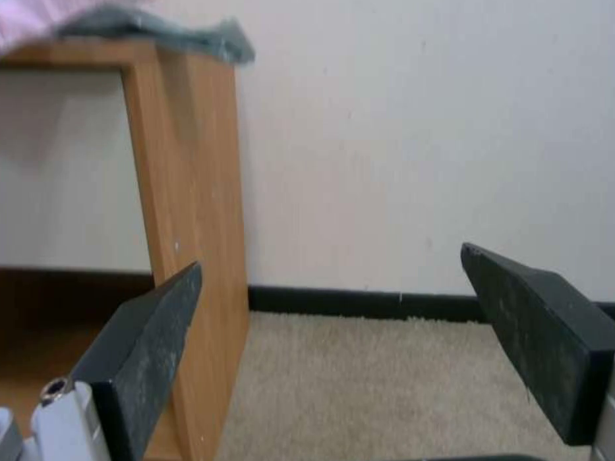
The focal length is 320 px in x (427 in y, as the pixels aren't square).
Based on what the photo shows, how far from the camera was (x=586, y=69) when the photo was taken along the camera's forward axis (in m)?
0.58

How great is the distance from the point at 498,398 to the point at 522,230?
0.28 m

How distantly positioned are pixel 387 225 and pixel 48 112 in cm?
58.4

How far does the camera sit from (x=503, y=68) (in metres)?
0.59

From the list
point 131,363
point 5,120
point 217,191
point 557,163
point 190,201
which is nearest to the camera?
point 131,363

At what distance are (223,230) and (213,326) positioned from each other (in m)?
0.12

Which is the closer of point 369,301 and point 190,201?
point 190,201

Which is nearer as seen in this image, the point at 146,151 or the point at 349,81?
the point at 146,151

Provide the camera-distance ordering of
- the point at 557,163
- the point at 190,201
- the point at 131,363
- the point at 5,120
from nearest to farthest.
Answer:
1. the point at 131,363
2. the point at 5,120
3. the point at 190,201
4. the point at 557,163

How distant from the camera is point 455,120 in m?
0.62

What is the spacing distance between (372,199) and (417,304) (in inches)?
9.31

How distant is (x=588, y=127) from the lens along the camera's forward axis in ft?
2.02

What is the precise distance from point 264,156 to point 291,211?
0.10 meters

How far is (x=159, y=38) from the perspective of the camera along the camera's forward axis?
301mm

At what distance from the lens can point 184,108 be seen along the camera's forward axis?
0.37 meters

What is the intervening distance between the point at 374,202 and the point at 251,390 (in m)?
0.38

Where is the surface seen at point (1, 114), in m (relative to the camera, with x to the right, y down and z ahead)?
(-0.276, -0.079, 0.287)

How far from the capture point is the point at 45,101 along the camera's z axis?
28.0cm

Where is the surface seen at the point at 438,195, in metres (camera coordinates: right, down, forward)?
(0.275, -0.056, 0.671)

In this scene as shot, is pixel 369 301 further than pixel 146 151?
Yes

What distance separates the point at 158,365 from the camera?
9.1 centimetres

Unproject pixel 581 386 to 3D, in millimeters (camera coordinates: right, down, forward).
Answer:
(64, 27, 74)

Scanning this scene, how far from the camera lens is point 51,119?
11.27 inches
